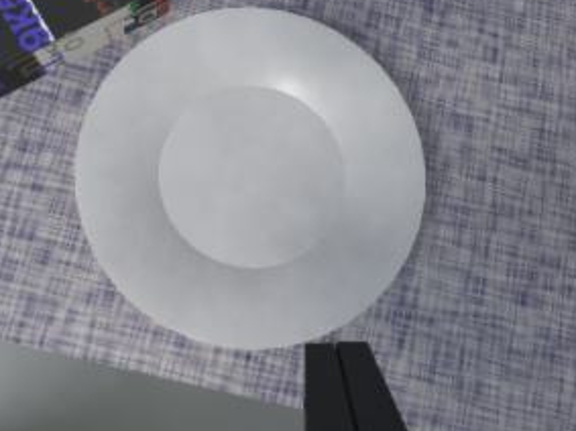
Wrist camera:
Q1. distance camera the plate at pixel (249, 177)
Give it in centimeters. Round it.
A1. About 22 cm.

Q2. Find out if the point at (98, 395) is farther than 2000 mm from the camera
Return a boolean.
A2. False

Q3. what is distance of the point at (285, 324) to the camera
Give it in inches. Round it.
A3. About 8 in.

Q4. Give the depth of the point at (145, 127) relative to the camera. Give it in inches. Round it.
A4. About 9 in.

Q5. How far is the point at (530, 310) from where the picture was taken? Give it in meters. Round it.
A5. About 0.24 m.

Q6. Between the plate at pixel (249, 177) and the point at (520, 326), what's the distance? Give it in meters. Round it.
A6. About 0.13 m.

